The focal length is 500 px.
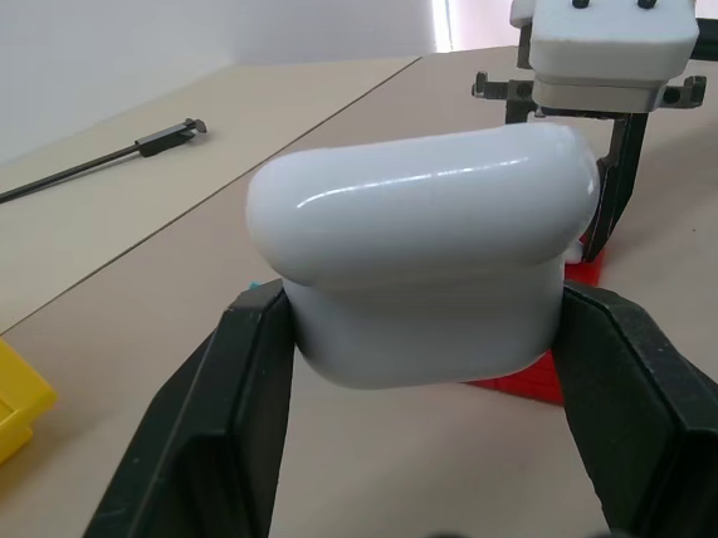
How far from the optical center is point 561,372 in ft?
0.298

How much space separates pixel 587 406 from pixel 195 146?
0.520m

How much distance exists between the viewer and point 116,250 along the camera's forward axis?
353 mm

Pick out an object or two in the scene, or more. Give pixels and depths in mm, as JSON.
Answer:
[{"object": "case", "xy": [425, 268], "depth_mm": 71}]

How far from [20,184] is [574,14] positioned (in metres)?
0.571

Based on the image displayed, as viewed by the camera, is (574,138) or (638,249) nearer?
(574,138)

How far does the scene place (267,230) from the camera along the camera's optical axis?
71 millimetres

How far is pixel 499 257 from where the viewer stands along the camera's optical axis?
0.228 feet

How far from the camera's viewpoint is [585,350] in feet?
0.265

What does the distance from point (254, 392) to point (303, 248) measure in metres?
0.021

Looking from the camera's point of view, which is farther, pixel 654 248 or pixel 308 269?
pixel 654 248

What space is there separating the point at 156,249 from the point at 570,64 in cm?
28.8

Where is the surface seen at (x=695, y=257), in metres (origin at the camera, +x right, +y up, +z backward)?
(0.166, 0.006, -0.235)

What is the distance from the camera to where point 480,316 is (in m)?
0.083

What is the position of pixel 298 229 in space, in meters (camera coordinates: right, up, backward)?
(-0.008, 0.005, -0.069)

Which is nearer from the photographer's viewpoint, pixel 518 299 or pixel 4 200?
pixel 518 299

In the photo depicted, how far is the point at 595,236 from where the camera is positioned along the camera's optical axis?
234mm

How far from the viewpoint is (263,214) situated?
0.071 m
